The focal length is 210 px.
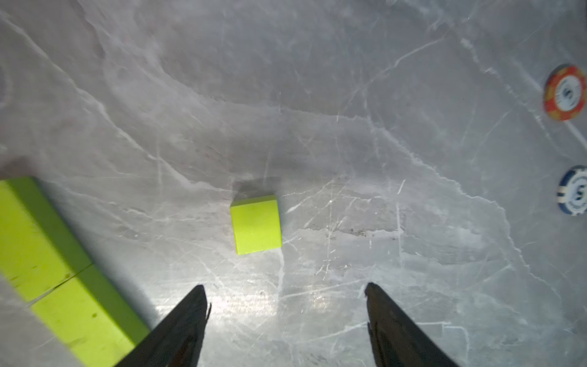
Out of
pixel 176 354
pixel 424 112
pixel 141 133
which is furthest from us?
pixel 424 112

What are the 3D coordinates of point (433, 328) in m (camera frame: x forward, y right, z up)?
(0.181, 0.129, -0.122)

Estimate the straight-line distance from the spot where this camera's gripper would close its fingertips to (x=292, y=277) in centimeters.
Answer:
6.3

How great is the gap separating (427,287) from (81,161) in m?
0.269

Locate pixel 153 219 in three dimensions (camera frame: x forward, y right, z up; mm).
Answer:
(136, -89, -25)

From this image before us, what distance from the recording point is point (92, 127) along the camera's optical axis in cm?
12.6

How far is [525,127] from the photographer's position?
17.2 centimetres

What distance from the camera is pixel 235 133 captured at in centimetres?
13.9

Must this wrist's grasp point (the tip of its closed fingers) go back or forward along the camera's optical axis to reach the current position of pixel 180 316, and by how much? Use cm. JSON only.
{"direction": "back", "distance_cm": 2.0}

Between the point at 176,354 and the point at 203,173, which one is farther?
the point at 203,173

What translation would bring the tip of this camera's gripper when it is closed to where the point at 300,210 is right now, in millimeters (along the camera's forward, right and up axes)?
(55, 9, 29)

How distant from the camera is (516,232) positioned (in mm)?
182

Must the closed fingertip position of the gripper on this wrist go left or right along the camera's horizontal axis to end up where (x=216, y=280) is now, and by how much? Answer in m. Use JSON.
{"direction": "left", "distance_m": 0.051}

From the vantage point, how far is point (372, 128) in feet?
0.500

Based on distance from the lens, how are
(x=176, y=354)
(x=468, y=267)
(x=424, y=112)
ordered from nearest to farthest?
(x=176, y=354) → (x=424, y=112) → (x=468, y=267)

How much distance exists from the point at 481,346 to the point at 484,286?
5.7 cm

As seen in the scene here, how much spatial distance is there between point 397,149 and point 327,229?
78mm

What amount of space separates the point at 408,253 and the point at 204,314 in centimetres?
15.6

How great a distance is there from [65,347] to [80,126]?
0.139 metres

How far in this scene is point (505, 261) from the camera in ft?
0.604

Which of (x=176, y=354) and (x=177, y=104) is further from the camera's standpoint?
(x=177, y=104)

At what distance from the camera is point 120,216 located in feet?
0.438

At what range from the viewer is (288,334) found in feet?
0.526

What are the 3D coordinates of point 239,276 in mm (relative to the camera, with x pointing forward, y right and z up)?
(149, -34, -65)

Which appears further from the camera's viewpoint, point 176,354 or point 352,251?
point 352,251

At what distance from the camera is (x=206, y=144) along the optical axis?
137mm

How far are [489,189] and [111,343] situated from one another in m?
0.297
